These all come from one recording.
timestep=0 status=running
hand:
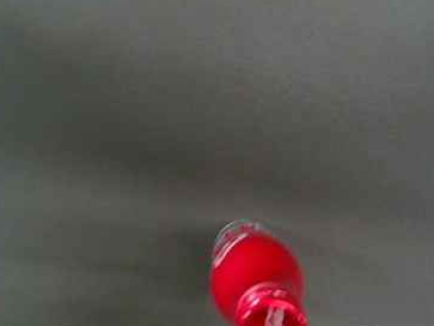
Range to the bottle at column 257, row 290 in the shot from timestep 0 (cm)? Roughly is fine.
roughly 19 cm
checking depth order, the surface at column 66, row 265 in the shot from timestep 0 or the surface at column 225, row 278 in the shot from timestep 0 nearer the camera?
the surface at column 225, row 278 in the shot from timestep 0
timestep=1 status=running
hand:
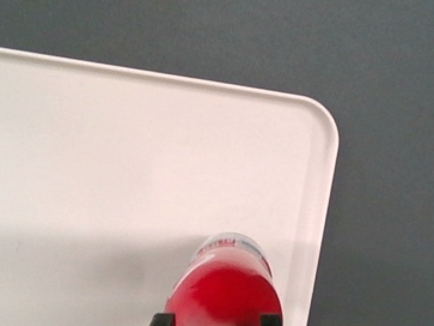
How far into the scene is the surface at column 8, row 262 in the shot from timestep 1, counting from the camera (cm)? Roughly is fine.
roughly 35 cm
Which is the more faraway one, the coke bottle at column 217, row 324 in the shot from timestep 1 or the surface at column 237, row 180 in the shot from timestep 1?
the surface at column 237, row 180 in the shot from timestep 1
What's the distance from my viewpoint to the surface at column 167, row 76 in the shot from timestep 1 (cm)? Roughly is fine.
roughly 34 cm
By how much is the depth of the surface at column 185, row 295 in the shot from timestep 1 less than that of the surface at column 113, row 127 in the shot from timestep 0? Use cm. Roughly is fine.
19 cm
